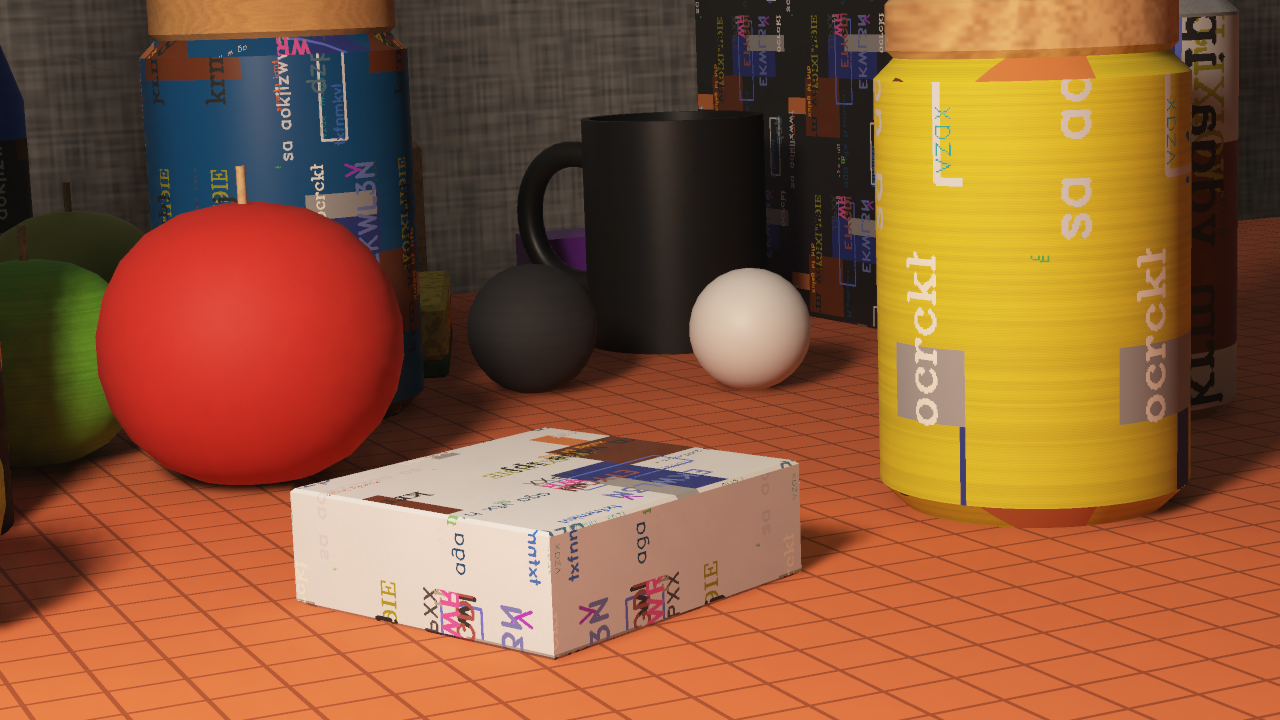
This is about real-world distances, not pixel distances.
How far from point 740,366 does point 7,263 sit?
22.8 centimetres

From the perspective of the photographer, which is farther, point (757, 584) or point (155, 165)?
point (155, 165)

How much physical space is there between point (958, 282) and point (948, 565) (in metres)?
0.069

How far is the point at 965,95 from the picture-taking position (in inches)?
20.42

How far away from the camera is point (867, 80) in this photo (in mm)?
845

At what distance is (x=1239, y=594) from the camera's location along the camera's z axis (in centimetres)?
47.2

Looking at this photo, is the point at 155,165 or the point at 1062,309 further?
the point at 155,165

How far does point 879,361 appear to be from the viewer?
0.561 metres

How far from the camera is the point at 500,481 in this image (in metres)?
0.486

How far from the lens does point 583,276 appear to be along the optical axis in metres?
0.861

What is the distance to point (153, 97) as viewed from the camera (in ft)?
2.246

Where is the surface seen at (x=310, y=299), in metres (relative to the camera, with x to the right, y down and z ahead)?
(-0.085, -0.016, 0.581)

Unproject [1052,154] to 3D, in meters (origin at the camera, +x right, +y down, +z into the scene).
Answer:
(0.094, -0.047, 0.515)

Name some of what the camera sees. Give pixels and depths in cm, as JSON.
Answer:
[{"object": "jar", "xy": [1033, 259], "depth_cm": 51.9}, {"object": "mug", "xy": [656, 217], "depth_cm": 80.7}]

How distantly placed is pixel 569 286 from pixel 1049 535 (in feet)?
0.799

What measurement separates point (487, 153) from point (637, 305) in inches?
20.99

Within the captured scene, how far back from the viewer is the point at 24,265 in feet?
2.097
